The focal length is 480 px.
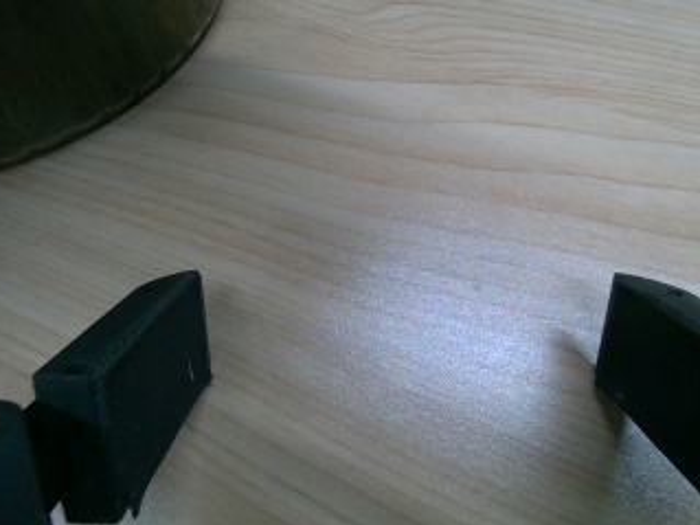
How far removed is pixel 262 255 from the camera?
0.115m

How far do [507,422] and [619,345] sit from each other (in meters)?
0.028

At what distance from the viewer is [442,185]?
0.124 meters

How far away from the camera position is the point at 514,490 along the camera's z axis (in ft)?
0.294

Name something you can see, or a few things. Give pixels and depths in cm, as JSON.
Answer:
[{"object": "bin", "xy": [27, 75], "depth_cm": 11.1}]

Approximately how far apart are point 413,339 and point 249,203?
0.054 metres

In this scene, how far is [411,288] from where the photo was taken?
11.0cm

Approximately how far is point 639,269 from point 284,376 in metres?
0.086

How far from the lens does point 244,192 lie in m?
0.124

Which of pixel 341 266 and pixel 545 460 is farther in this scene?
pixel 341 266

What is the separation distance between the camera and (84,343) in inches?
2.48

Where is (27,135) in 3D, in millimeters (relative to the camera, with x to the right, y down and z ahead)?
(-82, -32, 122)

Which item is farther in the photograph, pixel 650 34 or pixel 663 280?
pixel 650 34

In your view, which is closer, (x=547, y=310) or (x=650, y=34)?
(x=547, y=310)

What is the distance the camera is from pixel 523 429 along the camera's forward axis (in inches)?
3.74

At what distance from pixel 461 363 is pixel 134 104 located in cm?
11.5

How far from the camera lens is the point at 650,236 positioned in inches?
4.56

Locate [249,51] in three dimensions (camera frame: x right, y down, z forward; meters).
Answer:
(-0.032, -0.066, 0.150)
